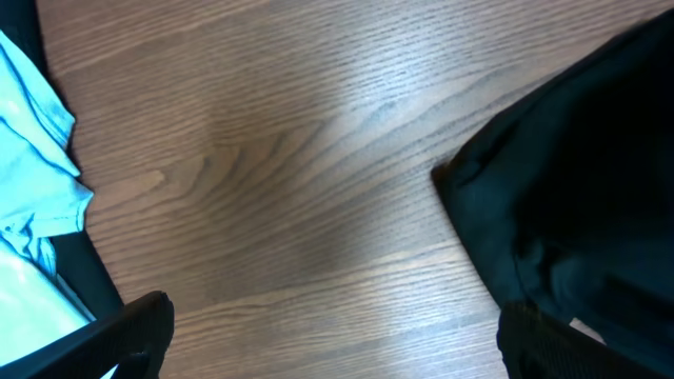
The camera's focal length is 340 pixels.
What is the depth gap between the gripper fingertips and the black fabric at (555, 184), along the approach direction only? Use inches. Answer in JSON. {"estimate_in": 6.7}
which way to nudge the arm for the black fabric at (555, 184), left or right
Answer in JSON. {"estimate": "right"}
